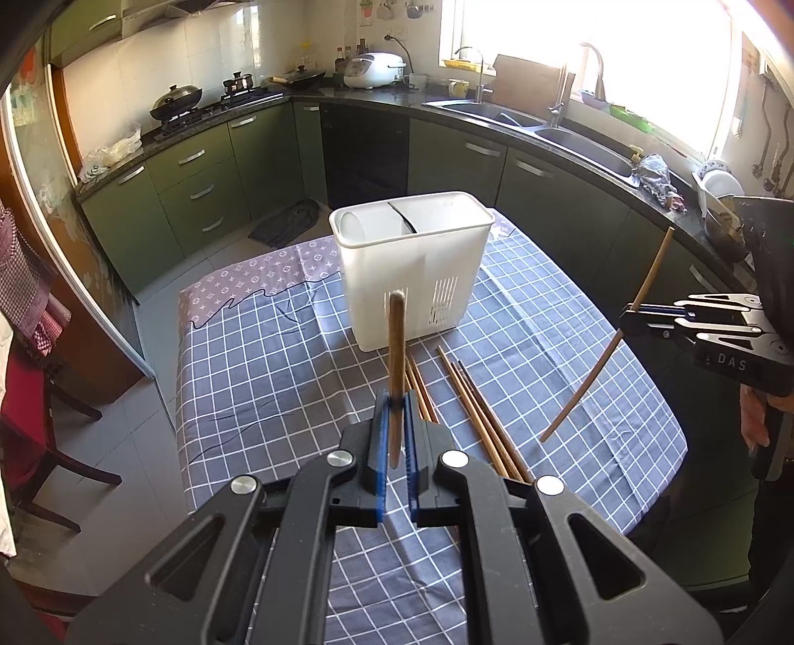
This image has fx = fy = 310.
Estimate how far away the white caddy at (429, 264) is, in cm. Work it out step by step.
Actual size ≈ 13.5 cm
Endpoints: (342, 282), (483, 254)
Apparent size = √((483 − 342)² + (282 − 254)²) = 144 px
Depth = focal length × actual size ÷ apparent size = 310 × 13.5 ÷ 144 = 29.1 cm
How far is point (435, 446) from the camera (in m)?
0.088
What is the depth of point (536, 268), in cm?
45.8
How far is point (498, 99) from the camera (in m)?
1.042
